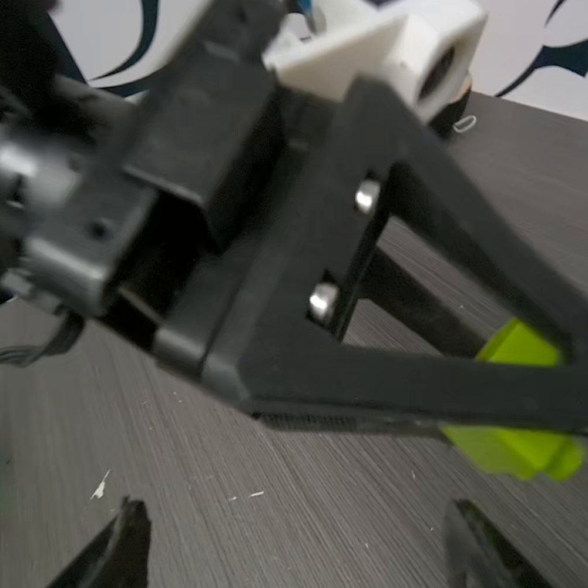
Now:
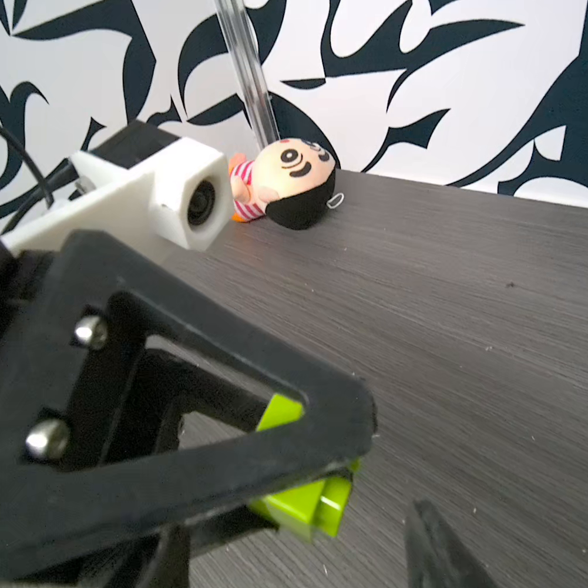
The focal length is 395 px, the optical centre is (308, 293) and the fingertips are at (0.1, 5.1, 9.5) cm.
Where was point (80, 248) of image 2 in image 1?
[366, 99]
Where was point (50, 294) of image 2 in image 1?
[336, 145]
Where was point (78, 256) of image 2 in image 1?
[364, 109]
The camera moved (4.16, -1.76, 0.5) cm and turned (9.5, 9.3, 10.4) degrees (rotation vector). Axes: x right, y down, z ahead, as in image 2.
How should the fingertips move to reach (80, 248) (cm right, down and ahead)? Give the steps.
Match in image 1: (366, 99)
Lens distortion: small
Without the rotation = (366, 99) rotated by (-9.5, -9.3, -10.4) degrees = (272, 174)
Disparity in x = 272 - 80 = 192 px
Pixels from centre = 272 - 308 = -36 px
Depth = (focal length * move right - pixels from centre * move ahead) / disparity = (395 * 4.16 - (-36) * 0.5) / 192 = (1643.2 - (-18)) / 192 = 1661.2 / 192 = 8.7 cm
Right of the camera = (x - centre x) * depth / focal length = (80 - 308) * 8.7 / 395 = -5.0 cm
Down from the camera = (y - centre y) * depth / focal length = (248 - 293) * 8.7 / 395 = -1.0 cm
Offset = (right, down, depth) - fingertips = (-5.0, -1.0, 8.7) - (0.1, 5.1, 9.5) = (-5.1, -6.1, -0.8) cm
Between the fingers? no
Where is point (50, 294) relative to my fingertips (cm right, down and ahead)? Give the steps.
Match in image 1: (336, 145)
Lens distortion: small
Without the rotation = (336, 145) rotated by (-9.5, -9.3, -10.4) degrees = (252, 218)
Disparity in x = 252 - 50 = 202 px
Pixels from centre = 252 - 308 = -56 px
Depth = (focal length * move right - pixels from centre * move ahead) / disparity = (395 * 4.16 - (-56) * 0.5) / 202 = (1643.2 - (-28)) / 202 = 1671.2 / 202 = 8.3 cm
Right of the camera = (x - centre x) * depth / focal length = (50 - 308) * 8.3 / 395 = -5.4 cm
Down from the camera = (y - centre y) * depth / focal length = (294 - 293) * 8.3 / 395 = 0.0 cm
Offset = (right, down, depth) - fingertips = (-5.4, 0.0, 8.3) - (0.1, 5.1, 9.5) = (-5.5, -5.1, -1.2) cm
Between the fingers? no
